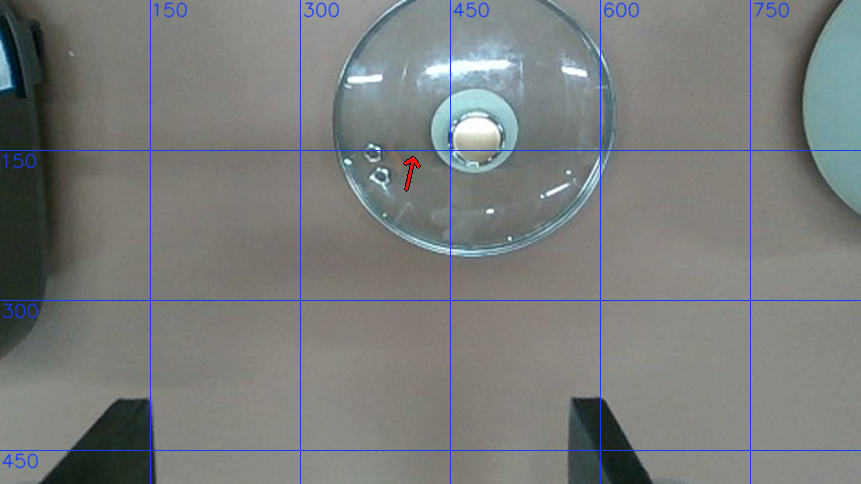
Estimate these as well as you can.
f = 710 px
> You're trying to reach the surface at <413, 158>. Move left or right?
right
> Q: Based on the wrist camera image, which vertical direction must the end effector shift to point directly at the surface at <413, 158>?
up
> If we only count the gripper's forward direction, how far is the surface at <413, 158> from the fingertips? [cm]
44.5 centimetres
